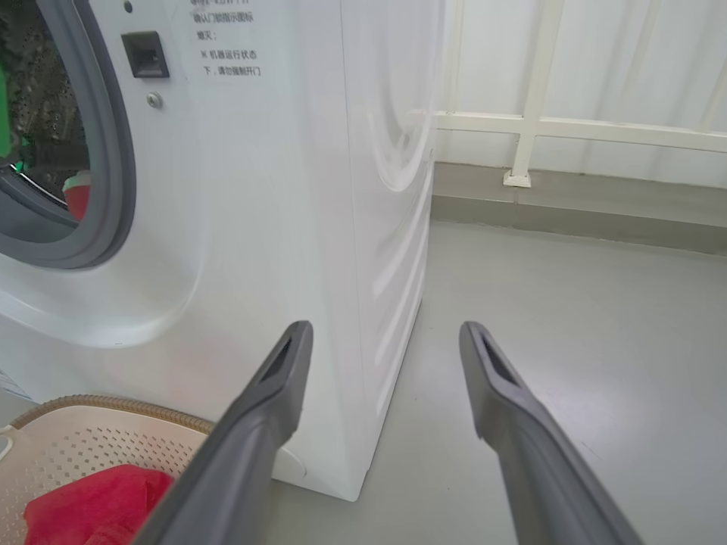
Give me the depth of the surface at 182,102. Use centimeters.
19.0cm
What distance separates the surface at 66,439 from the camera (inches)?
16.1in
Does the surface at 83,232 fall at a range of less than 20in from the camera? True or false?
true
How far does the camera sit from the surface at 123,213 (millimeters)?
257mm
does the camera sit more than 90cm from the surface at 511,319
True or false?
false
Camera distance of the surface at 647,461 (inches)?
17.8in
